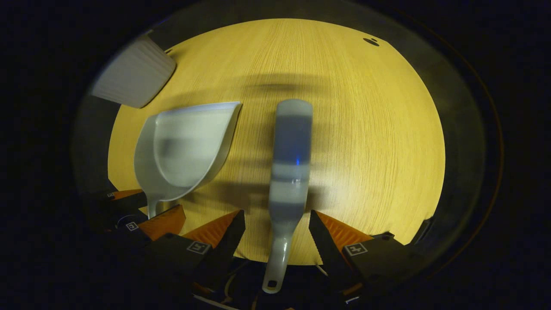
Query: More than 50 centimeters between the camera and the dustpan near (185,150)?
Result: Nope.
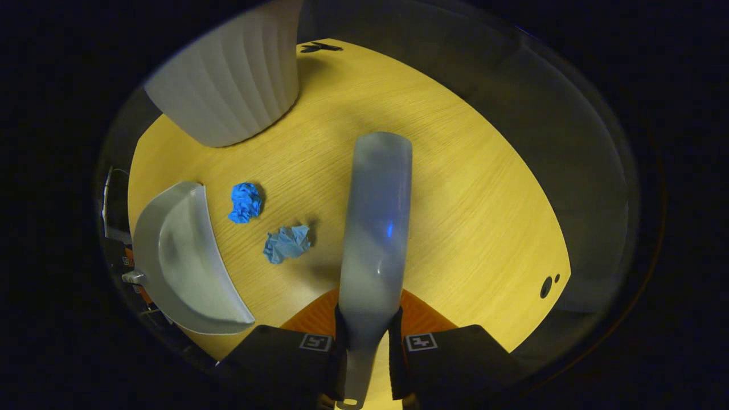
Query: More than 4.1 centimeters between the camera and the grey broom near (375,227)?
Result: Yep.
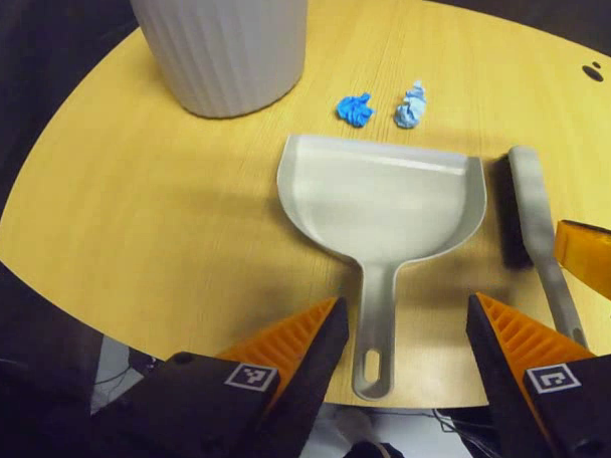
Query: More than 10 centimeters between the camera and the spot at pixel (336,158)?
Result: Yep.
